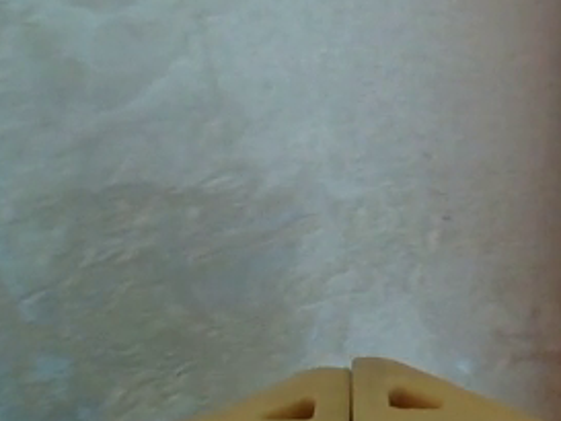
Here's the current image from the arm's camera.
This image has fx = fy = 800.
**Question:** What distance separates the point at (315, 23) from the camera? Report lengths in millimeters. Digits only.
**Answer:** 131

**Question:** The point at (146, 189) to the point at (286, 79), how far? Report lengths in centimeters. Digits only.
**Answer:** 2.8

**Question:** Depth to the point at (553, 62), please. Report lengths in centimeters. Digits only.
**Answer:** 13.7

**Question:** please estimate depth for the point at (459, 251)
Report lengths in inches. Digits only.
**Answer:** 5.3

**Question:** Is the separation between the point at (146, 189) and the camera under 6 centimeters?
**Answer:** Nope.

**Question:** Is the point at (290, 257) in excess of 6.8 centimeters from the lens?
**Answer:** Yep.

